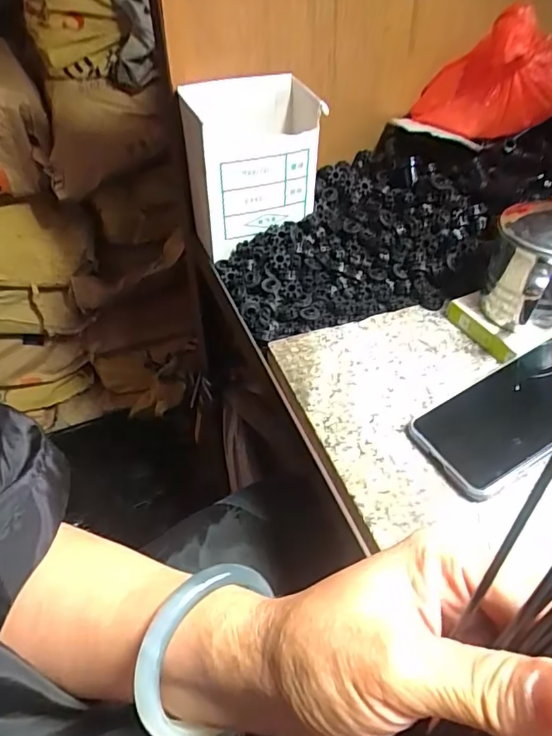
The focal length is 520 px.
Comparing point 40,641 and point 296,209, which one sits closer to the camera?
point 40,641

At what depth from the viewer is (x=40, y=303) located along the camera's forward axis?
1.05 meters

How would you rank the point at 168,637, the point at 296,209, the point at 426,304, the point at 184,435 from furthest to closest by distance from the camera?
1. the point at 184,435
2. the point at 296,209
3. the point at 426,304
4. the point at 168,637

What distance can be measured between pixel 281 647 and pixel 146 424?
44.03 inches

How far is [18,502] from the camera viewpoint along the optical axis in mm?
253

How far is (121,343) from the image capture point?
1.24 m

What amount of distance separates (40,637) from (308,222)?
42.4 cm

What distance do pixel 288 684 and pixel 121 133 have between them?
953mm

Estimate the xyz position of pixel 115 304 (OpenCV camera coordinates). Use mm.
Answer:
(-349, -138, 1138)

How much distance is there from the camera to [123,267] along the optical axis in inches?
41.50

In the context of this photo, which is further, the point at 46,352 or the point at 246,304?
the point at 46,352

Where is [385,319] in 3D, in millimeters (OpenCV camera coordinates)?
(100, -44, 471)

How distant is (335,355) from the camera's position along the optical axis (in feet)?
1.42

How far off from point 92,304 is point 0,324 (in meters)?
0.23

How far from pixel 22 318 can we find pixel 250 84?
0.77m

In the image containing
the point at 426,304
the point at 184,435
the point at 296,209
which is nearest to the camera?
the point at 426,304

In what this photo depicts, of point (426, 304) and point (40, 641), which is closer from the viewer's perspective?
point (40, 641)

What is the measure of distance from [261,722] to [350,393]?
0.814 feet

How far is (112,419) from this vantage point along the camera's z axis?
1.28 m

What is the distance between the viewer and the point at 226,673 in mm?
184

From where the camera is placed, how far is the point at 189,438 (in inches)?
47.41

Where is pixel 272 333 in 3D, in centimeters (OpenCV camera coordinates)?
(-0.3, -3.0, 46.3)

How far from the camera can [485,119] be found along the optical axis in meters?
0.54
